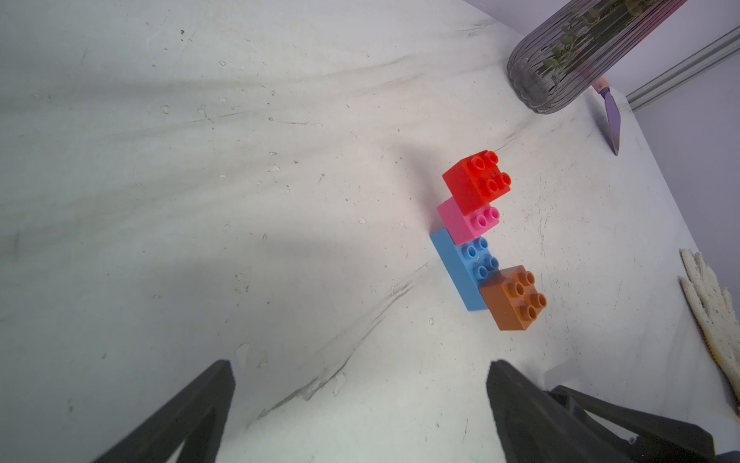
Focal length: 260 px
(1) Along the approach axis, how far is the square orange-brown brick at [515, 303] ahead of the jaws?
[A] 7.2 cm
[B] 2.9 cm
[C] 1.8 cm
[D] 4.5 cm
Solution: A
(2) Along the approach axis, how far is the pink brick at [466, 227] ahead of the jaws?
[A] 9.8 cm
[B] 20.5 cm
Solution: A
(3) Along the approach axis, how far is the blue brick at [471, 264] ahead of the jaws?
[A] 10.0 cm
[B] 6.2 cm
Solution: A
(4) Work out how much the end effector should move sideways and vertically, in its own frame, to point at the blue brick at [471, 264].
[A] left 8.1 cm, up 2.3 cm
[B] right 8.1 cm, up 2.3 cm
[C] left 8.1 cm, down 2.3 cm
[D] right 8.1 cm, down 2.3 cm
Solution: D
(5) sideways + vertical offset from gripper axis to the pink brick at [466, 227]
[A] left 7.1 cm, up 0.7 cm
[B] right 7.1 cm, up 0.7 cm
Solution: B
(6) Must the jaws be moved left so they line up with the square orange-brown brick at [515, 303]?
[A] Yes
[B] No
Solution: B
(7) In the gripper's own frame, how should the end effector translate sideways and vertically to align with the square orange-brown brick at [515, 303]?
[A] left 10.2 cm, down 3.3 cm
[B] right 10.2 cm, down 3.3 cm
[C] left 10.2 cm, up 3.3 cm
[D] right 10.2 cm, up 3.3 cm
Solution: B
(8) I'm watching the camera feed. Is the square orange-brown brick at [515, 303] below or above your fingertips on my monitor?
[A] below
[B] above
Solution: B
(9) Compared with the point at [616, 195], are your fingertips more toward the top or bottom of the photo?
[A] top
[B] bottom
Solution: B
